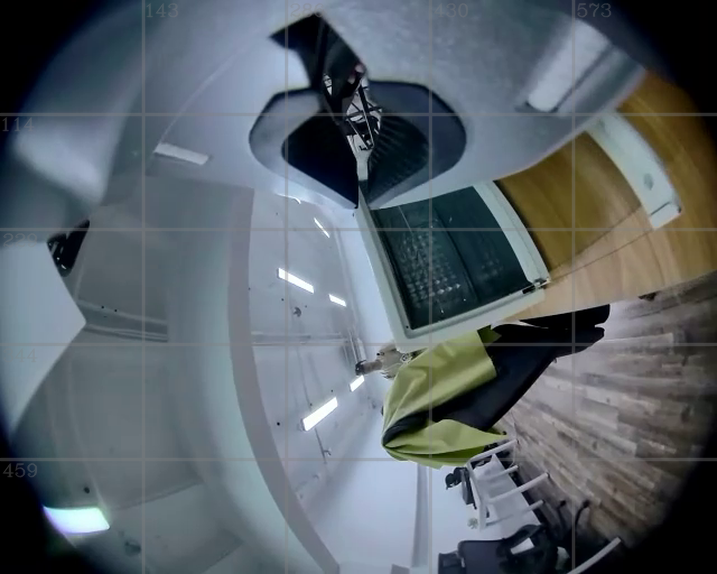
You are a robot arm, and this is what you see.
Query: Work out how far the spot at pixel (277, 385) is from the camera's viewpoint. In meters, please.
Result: About 2.52 m.
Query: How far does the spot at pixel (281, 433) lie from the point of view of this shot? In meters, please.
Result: About 2.10 m.
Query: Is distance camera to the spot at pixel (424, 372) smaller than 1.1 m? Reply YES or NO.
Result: YES.
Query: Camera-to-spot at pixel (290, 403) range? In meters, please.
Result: About 2.58 m.
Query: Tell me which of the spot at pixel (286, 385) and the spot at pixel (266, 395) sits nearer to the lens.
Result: The spot at pixel (266, 395).
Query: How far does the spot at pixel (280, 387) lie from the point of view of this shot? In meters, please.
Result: About 2.56 m.
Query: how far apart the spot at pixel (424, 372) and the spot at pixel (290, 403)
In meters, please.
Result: About 3.02 m.
